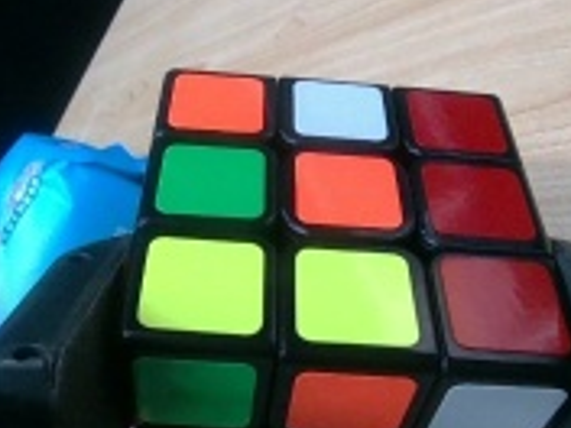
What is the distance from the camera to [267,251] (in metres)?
0.089

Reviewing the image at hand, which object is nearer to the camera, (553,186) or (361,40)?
(553,186)

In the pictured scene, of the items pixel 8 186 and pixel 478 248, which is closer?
pixel 478 248

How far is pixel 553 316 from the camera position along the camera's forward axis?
0.087 metres

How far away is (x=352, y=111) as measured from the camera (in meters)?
0.115

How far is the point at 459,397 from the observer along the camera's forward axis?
8.4 cm

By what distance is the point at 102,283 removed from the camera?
8.0 cm

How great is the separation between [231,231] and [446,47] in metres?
0.169

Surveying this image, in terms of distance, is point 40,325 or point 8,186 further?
point 8,186

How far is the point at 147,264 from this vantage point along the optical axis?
0.279 ft

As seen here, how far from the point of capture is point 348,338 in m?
0.081

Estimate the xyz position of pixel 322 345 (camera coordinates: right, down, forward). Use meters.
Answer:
(0.004, 0.015, 0.080)

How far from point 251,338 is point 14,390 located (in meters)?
0.027

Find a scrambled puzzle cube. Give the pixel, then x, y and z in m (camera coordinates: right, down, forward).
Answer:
[332,293], at (0.006, 0.010, 0.085)

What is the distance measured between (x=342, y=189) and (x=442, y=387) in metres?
0.030

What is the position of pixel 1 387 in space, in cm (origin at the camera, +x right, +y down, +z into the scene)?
(-2.6, 1.6, 6.2)

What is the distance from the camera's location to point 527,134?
0.628 feet

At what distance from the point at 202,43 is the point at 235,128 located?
32.7 centimetres
